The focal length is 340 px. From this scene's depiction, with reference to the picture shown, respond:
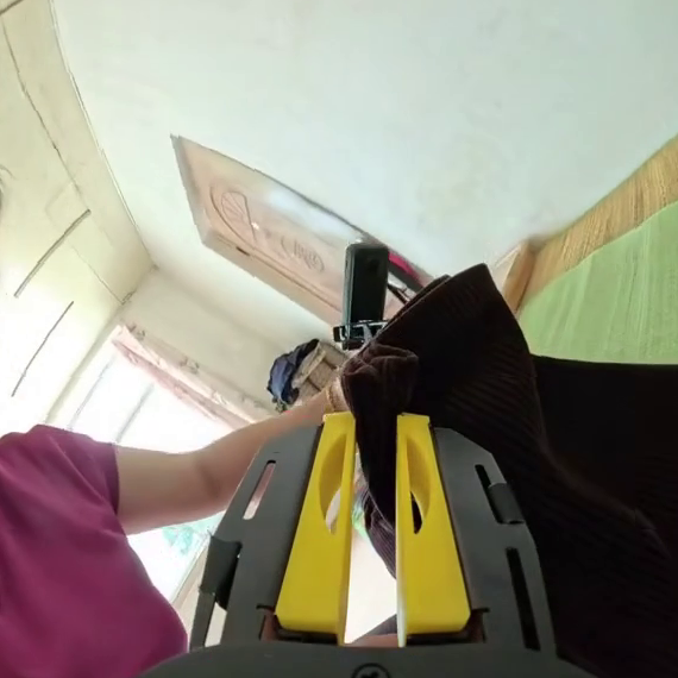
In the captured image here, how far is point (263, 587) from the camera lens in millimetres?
55

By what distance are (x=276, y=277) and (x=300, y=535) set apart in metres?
2.761

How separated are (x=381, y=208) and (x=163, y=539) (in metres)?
3.945

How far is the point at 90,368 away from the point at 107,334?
0.454 m

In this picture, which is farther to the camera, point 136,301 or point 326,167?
point 136,301

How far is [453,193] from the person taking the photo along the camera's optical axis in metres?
1.175

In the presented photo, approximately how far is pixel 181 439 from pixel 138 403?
75.2 centimetres

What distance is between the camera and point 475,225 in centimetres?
122.5

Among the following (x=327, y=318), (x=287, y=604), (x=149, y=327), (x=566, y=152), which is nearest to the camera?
(x=287, y=604)

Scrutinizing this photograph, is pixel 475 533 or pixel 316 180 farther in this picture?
pixel 316 180

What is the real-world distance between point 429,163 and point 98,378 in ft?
14.367

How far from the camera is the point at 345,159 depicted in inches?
53.53

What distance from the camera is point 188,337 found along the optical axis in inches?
149.20

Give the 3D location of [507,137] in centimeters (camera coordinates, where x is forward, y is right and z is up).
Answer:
(88.2, 48.0, 64.8)

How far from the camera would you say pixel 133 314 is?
382.5cm

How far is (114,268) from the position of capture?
345.3cm

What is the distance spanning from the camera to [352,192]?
1489 millimetres

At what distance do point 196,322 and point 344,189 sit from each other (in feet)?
9.564

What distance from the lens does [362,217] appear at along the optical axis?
62.44 inches

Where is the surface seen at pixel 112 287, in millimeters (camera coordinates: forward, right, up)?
(3539, -2636, 734)

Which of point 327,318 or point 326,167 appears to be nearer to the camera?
point 326,167

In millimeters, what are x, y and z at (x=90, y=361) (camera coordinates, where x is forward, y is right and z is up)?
(3603, -3069, -91)

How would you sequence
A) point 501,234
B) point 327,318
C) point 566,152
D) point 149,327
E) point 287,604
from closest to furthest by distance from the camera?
point 287,604, point 566,152, point 501,234, point 327,318, point 149,327
